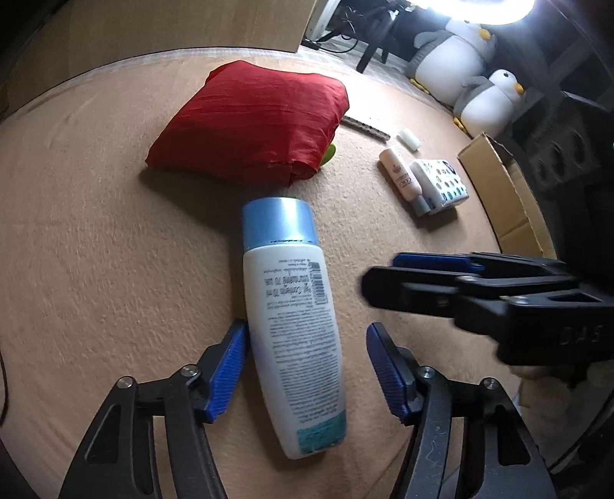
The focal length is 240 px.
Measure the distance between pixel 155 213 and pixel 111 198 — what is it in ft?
0.136

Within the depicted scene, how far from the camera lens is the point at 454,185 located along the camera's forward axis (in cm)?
20.3

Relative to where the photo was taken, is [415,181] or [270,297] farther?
[415,181]

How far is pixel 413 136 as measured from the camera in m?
0.241

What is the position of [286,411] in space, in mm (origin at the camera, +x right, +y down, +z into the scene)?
(-11, 69, 94)

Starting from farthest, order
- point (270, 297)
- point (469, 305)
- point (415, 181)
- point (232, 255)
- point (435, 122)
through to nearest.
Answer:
point (435, 122), point (415, 181), point (232, 255), point (270, 297), point (469, 305)

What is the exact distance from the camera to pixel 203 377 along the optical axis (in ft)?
0.234

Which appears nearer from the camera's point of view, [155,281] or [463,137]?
[155,281]

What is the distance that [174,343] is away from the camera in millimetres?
108

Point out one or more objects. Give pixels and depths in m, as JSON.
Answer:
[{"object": "open box", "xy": [499, 191], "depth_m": 0.243}, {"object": "white bottle", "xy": [293, 334], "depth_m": 0.103}, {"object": "red bag", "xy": [253, 119], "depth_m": 0.118}]

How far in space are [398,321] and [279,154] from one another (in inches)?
5.35

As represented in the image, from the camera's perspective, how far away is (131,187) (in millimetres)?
124

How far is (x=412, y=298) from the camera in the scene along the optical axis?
9.2cm

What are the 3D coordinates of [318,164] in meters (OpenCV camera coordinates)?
(0.005, -0.057, 0.130)

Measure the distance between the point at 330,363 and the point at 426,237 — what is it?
15.3cm

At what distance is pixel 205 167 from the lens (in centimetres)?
12.8

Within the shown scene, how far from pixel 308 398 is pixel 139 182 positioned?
0.556 feet

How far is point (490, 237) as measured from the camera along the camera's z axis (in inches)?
10.10
